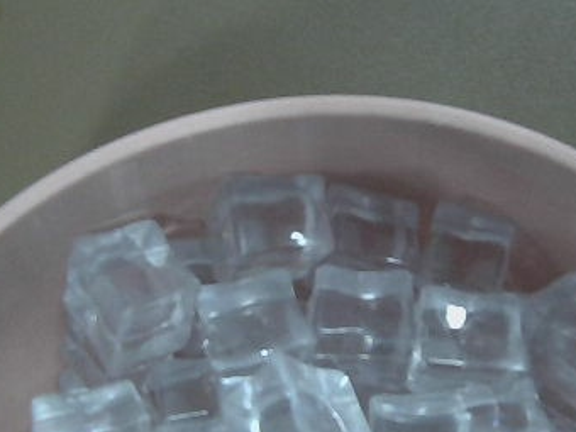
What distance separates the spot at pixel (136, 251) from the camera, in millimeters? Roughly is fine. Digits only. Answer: 176
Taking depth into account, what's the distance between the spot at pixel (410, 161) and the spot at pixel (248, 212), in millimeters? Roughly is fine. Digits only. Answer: 38
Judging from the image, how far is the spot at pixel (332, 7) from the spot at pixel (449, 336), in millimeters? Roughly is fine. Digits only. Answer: 116
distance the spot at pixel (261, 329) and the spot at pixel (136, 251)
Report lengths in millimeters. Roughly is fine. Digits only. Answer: 32
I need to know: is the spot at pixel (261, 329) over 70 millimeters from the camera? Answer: yes
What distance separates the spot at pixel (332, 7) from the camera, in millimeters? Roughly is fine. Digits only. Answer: 241
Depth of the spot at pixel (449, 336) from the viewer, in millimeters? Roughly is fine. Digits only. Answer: 172
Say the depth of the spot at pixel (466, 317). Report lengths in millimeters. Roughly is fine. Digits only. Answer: 172
